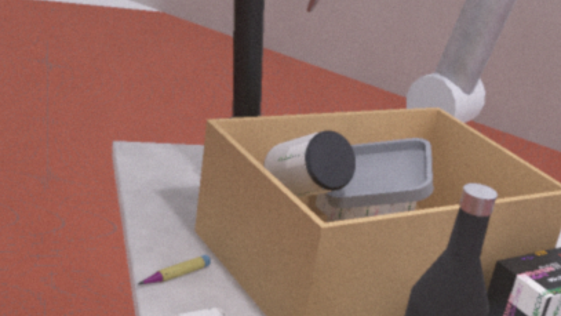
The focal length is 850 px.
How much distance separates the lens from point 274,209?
1001 mm

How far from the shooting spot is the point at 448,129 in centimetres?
131.0

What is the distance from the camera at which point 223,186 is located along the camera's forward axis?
1.117 meters

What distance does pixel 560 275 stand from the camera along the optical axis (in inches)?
41.49

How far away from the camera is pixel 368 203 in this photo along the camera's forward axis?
105.7 cm

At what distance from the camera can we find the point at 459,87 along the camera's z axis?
137.9 cm

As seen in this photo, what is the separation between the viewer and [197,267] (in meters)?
1.108

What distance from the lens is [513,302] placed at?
3.432ft

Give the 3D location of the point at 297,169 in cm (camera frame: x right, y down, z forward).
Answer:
(2.0, 1.3, 103.1)

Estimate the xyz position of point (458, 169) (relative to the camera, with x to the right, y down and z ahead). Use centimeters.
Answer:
(27.5, 1.6, 129.7)

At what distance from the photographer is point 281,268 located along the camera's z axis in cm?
99.8
